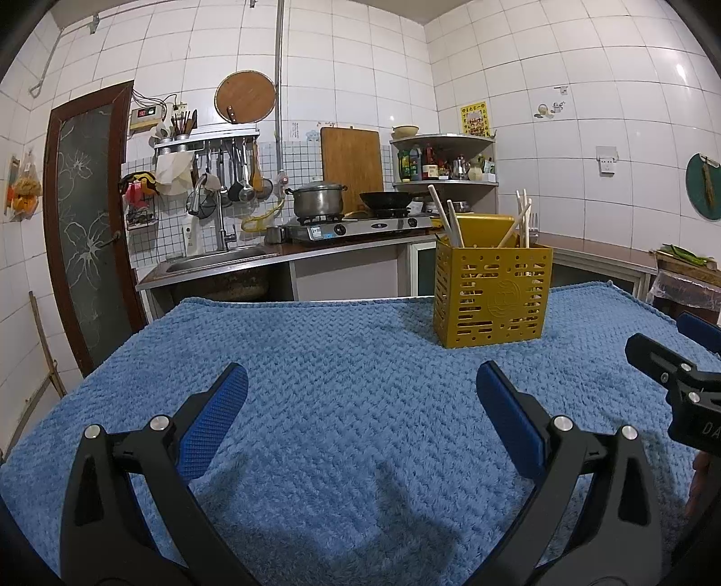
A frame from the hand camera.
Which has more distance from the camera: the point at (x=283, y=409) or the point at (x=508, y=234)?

The point at (x=508, y=234).

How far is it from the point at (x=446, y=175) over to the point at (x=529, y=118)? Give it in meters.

0.7 m.

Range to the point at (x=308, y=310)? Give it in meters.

0.5 m.

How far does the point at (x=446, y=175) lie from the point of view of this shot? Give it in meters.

1.7 m.

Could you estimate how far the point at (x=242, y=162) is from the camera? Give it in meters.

1.3 m.

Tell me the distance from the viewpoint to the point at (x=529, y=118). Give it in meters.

1.3 m.

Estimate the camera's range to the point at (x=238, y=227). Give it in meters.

1.4 m.

